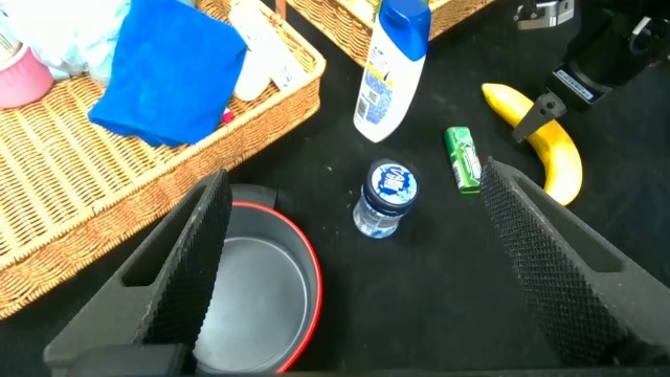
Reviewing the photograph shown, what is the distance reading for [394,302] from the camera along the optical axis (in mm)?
324

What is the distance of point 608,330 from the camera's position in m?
0.07

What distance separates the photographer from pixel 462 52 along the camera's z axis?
0.50 meters

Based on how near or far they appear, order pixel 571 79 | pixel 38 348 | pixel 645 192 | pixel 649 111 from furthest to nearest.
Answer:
pixel 649 111, pixel 645 192, pixel 571 79, pixel 38 348

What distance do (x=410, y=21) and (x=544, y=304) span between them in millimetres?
246

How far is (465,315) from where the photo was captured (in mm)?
325

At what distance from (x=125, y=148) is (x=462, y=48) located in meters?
0.48

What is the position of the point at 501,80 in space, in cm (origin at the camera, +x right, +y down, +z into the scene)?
(24.8, -15.3, 48.0)

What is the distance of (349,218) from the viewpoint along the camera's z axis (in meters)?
0.36

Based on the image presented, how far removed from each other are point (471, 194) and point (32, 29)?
499 mm

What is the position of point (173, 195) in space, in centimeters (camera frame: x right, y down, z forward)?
(-15.4, 0.8, 33.6)

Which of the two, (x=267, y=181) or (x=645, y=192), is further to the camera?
(x=645, y=192)

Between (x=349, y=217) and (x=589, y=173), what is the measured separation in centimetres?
31.4

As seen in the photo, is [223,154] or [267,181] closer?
[223,154]

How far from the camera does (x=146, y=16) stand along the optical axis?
356 mm

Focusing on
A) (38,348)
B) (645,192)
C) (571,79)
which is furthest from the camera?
(645,192)

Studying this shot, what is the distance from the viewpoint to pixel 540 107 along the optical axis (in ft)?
1.17

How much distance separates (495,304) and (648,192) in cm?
26.5

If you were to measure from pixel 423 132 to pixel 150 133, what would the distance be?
314mm

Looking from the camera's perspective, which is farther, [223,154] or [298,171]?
[298,171]

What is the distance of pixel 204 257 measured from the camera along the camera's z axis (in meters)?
0.10

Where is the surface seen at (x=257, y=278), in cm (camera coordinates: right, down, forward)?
(-6.8, 8.7, 32.3)

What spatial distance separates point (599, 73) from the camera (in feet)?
1.06
